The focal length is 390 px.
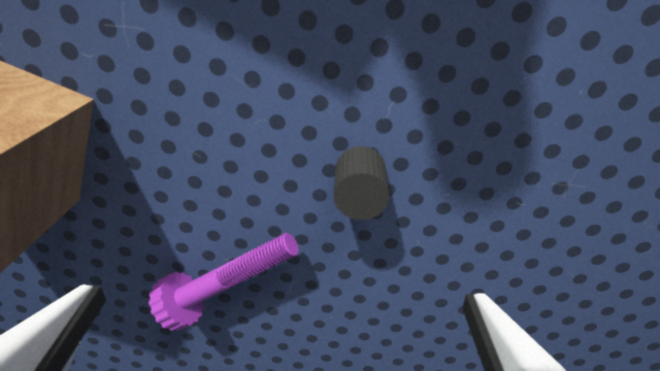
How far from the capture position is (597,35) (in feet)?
0.393

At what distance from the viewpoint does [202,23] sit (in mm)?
124

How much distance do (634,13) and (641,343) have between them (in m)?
0.159

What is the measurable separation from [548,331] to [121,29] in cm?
21.8

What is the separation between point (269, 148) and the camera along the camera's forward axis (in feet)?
0.477

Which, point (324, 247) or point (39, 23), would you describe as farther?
point (324, 247)

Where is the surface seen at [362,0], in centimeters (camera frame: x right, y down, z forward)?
(1.0, -5.6, 11.8)

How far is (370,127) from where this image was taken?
13.9cm

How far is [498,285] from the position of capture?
6.89 inches

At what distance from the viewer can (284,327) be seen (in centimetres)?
19.7

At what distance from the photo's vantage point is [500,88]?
130 millimetres

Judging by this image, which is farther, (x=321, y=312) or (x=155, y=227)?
(x=321, y=312)

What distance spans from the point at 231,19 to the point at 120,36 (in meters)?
0.037

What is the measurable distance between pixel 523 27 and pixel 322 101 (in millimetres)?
66

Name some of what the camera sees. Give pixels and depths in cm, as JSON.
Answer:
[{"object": "bolt", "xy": [183, 298], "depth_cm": 16.6}, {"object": "cap", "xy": [361, 183], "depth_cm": 12.8}]

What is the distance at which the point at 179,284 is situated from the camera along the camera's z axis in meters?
0.173

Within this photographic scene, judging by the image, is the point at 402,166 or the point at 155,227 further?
the point at 155,227

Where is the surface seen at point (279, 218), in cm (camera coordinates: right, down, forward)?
(-2.1, 1.4, 16.2)
